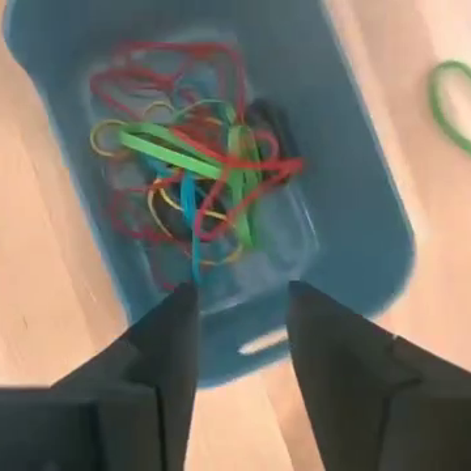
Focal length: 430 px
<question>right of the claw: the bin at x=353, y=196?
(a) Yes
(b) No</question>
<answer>a</answer>
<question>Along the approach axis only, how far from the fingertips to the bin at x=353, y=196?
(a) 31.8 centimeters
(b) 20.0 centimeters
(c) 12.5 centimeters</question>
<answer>c</answer>
